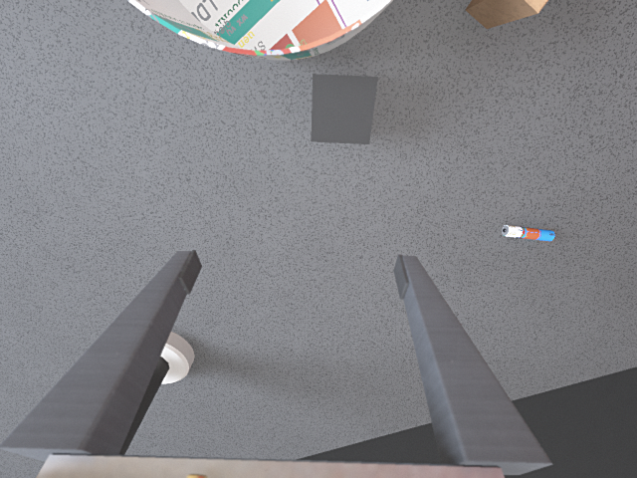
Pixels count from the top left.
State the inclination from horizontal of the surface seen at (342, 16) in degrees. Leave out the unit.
0

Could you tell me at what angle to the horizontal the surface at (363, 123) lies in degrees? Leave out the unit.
0

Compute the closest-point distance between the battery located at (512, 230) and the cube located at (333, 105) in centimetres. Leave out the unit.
16.1

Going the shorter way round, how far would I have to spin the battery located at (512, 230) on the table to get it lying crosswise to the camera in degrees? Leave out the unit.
7

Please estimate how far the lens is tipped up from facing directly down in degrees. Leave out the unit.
30

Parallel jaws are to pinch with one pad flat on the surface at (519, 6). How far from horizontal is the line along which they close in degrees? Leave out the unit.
0

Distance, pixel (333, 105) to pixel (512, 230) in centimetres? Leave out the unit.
20.0

